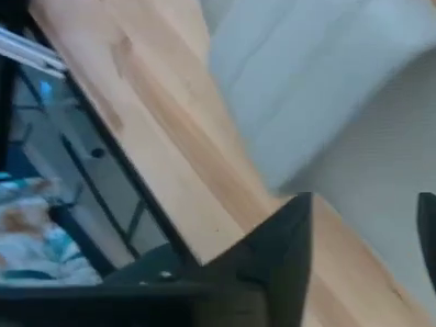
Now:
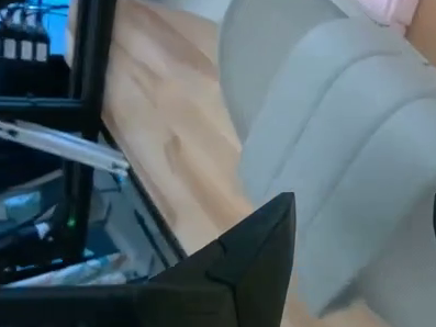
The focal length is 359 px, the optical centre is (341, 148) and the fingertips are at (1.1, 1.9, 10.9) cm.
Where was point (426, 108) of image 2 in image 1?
out of view
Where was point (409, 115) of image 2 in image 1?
[379, 5]
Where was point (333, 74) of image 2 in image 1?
out of view
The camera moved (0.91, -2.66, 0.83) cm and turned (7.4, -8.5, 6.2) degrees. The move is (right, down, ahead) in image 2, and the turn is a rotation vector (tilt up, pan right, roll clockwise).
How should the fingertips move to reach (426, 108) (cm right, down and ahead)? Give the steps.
Same point in image 1: out of view, so can't triangulate
Depth ≈ 11.4 cm
Right of the camera = (x - centre x) * depth / focal length = (426 - 341) * 11.4 / 359 = 2.7 cm
Down from the camera = (y - centre y) * depth / focal length = (108 - 148) * 11.4 / 359 = -1.3 cm
Offset = (right, down, depth) - fingertips = (2.7, -1.3, 11.4) - (1.1, 1.9, 10.9) = (1.6, -3.2, 0.5) cm
Between the fingers? no
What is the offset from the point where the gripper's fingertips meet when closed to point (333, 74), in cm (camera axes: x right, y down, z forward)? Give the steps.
Same point in image 1: out of view, so can't triangulate
Depth ≈ 12.9 cm
Right of the camera = (x - centre x) * depth / focal length = (333 - 341) * 12.9 / 359 = -0.3 cm
Down from the camera = (y - centre y) * depth / focal length = (74 - 148) * 12.9 / 359 = -2.7 cm
Offset = (right, down, depth) - fingertips = (-0.3, -2.7, 12.9) - (1.1, 1.9, 10.9) = (-1.4, -4.6, 2.0) cm
Between the fingers? no
